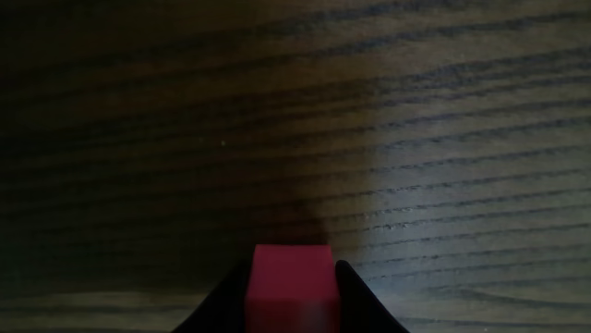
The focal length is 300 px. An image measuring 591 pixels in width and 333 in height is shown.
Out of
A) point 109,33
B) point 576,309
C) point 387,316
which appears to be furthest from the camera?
point 576,309

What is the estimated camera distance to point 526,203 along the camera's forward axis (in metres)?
0.105

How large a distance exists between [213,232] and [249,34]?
2.50 inches

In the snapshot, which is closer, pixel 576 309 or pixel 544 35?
pixel 544 35

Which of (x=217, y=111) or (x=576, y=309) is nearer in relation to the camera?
(x=217, y=111)

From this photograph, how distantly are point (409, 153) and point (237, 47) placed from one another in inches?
2.49

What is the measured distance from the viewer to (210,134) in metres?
0.092

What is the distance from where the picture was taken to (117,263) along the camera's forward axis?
0.336ft

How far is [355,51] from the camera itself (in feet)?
0.291

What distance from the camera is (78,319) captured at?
0.359ft

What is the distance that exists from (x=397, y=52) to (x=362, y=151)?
0.032 metres

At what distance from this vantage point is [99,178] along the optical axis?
9.5cm

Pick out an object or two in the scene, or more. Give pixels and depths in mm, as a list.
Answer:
- red cube (291, 284): 79 mm

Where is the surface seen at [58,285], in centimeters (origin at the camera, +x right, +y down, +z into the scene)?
(-8.1, 4.1, 10.4)

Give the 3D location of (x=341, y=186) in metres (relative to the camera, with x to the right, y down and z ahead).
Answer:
(0.017, 0.006, 0.100)

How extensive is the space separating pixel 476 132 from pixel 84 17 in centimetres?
12.3

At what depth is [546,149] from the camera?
0.329 ft

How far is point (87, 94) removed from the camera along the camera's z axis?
0.088 metres
